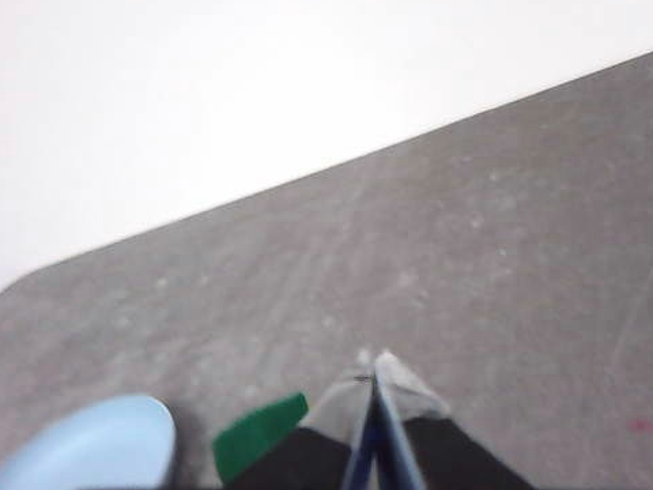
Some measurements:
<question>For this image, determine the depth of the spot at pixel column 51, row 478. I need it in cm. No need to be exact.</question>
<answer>approximately 51 centimetres</answer>
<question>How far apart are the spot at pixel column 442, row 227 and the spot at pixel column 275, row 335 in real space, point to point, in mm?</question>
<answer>approximately 183 millimetres</answer>
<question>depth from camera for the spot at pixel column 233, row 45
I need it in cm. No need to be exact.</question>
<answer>approximately 80 centimetres</answer>
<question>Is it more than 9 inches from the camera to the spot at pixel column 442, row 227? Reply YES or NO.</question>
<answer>YES</answer>
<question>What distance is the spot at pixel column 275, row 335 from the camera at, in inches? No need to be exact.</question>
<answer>approximately 22 inches</answer>
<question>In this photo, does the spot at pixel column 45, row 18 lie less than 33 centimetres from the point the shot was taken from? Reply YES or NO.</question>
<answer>NO</answer>
